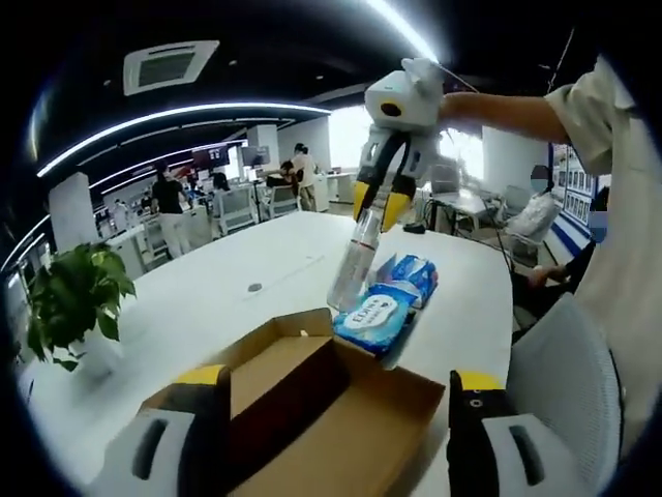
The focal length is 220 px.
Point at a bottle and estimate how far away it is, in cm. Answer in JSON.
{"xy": [362, 249], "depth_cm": 23.9}
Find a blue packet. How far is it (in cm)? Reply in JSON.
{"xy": [373, 325], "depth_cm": 33.8}
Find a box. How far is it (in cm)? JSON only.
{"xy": [325, 424], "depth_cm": 23.6}
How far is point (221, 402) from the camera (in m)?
0.07
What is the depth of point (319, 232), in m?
0.92
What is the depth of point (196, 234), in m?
2.41
